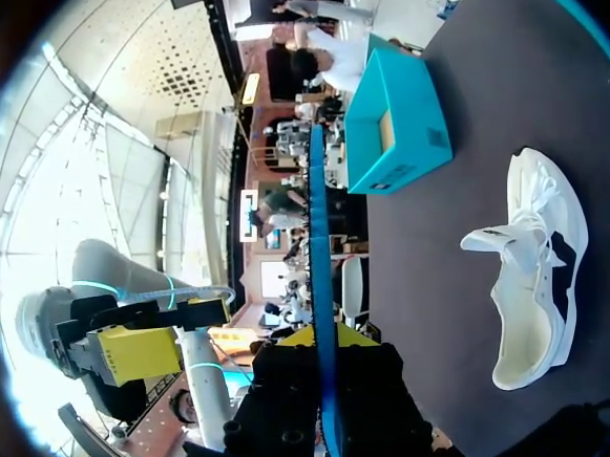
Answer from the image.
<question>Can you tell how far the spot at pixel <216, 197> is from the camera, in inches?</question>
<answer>Roughly 271.8 inches.</answer>
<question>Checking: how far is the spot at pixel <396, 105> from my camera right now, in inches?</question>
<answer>Roughly 14.3 inches.</answer>
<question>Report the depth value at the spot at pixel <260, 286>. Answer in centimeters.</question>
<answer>Roughly 713.3 centimeters.</answer>
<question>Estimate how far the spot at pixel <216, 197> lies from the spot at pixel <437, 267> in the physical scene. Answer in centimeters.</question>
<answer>Roughly 732.4 centimeters.</answer>
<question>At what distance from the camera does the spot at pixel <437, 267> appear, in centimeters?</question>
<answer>Roughly 43.3 centimeters.</answer>
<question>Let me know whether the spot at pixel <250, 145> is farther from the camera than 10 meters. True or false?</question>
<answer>False.</answer>
